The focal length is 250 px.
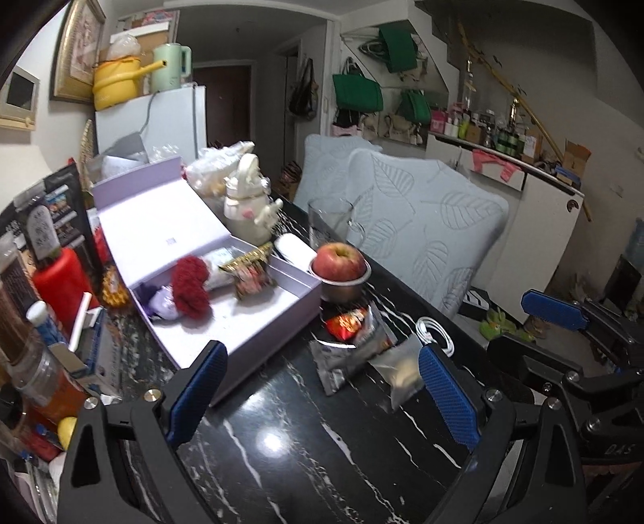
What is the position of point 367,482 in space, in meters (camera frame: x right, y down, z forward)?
(0.047, 0.209, 0.177)

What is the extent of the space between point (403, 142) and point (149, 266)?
2380 millimetres

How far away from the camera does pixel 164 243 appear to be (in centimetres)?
37.5

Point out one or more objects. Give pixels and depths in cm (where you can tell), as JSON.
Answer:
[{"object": "coiled white cable", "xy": [436, 329]}, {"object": "silver snack packet", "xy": [354, 350], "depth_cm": 26.9}, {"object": "black marble table", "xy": [281, 443], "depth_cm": 21.3}, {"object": "purple pouch", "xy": [162, 302], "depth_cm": 32.1}, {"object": "apple", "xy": [339, 261], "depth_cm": 35.2}, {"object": "patterned sachet", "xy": [253, 277], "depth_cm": 35.3}]

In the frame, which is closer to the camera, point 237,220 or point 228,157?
point 237,220

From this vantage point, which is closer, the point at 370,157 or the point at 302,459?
the point at 302,459

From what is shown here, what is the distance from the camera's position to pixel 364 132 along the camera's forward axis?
75.11 inches

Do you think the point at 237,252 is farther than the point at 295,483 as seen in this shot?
Yes

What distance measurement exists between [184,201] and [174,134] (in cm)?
65.4

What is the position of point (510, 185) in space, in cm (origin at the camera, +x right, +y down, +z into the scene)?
(106.6, -49.2, 102.4)

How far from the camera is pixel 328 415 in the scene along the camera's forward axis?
0.800 feet

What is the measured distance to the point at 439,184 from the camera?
50.7cm

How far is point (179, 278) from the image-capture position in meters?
0.318

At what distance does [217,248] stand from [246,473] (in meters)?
0.372

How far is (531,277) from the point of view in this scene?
1126 millimetres

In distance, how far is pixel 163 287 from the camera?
1.146ft

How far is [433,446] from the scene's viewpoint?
20.5 cm

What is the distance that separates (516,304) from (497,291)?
0.172 m
